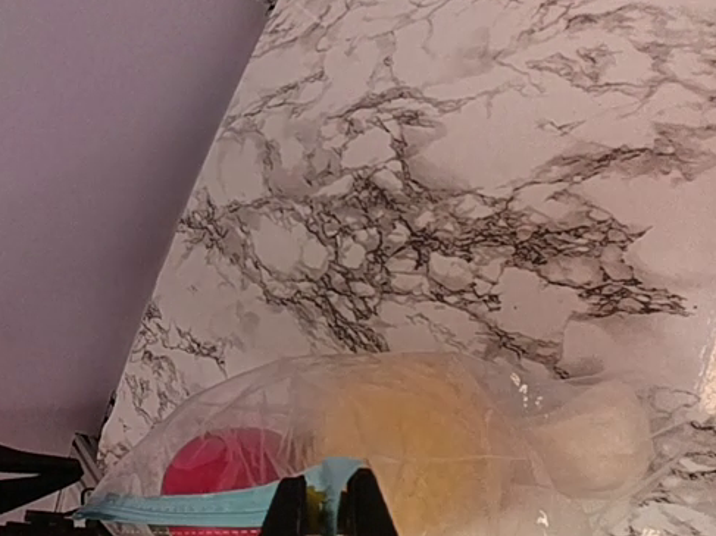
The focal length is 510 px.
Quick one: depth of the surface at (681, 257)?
25.6 cm
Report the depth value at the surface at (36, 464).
21.3 cm
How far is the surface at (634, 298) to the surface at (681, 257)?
3.8 cm
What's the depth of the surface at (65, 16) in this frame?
49.9 cm
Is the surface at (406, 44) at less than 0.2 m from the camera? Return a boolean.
false
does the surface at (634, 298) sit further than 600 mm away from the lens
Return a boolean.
false
